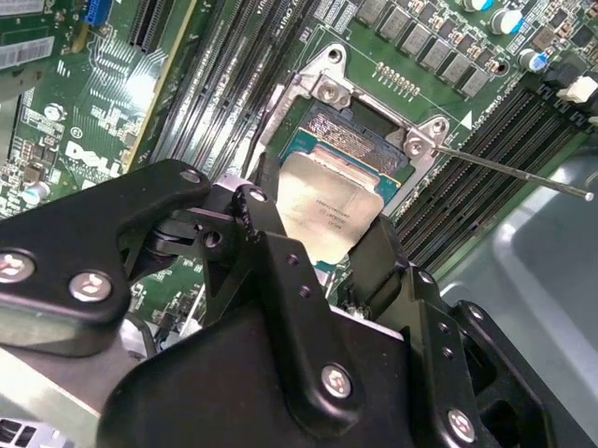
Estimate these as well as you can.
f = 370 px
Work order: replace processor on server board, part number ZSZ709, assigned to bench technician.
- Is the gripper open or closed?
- Partly open, around the chip.
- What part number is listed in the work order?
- The part number listed is ZSZ709.
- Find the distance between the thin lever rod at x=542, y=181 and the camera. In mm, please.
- Looks like 116 millimetres.
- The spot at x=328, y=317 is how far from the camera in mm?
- It's about 77 millimetres away.
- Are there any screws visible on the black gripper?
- Yes, several.
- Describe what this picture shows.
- A black robotic gripper is at a processor and its socket on a green circuit board, with long memory slots on both sides.
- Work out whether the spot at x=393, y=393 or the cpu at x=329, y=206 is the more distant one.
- The cpu at x=329, y=206 is further.
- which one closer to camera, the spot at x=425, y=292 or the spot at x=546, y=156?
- The spot at x=425, y=292, I think.
